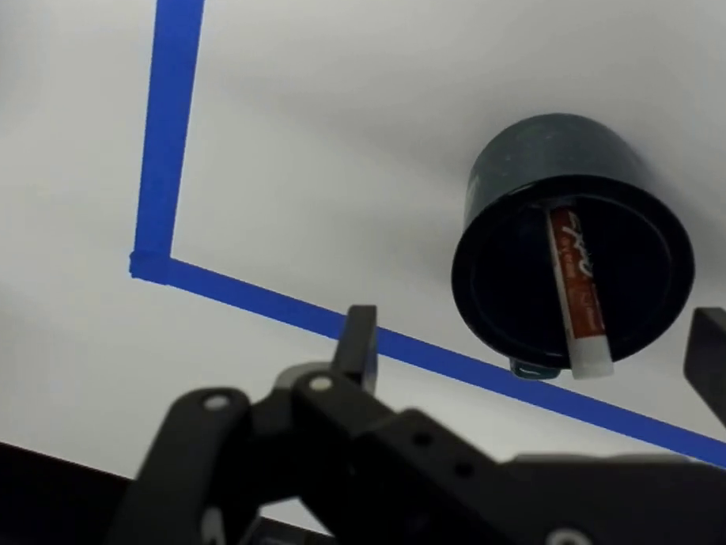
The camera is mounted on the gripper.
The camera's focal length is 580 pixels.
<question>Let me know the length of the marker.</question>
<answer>It's about 3.2 in long.</answer>
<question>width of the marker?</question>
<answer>Around 0.7 in across.</answer>
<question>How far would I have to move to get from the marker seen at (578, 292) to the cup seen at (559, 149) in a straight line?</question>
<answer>Approximately 2.6 in.</answer>
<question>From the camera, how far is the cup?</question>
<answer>Maybe 10.2 in.</answer>
